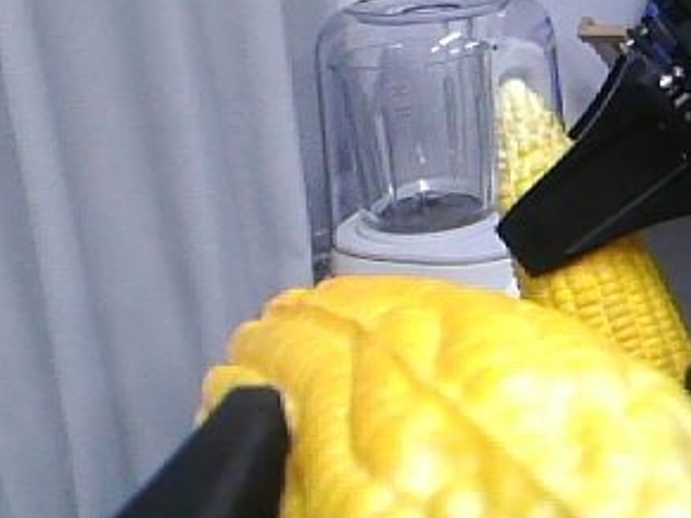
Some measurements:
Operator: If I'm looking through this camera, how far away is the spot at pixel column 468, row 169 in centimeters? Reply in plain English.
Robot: 102.6 cm or so.
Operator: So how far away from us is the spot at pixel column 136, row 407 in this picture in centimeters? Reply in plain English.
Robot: Close to 99.6 cm.
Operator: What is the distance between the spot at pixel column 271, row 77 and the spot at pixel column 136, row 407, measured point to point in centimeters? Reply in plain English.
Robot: approx 30.8 cm
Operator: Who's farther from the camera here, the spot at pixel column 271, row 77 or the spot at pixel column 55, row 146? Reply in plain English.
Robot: Looks like the spot at pixel column 271, row 77.
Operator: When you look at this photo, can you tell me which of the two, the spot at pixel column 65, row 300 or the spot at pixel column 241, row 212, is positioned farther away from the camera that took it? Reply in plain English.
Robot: the spot at pixel column 241, row 212
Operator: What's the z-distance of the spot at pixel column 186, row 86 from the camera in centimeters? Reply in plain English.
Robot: The depth is 97.8 cm.
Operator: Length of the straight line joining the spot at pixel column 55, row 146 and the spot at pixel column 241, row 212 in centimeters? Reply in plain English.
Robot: About 22.4 cm.
